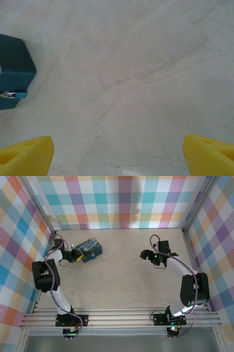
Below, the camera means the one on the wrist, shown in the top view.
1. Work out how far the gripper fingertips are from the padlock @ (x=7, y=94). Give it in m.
0.365m
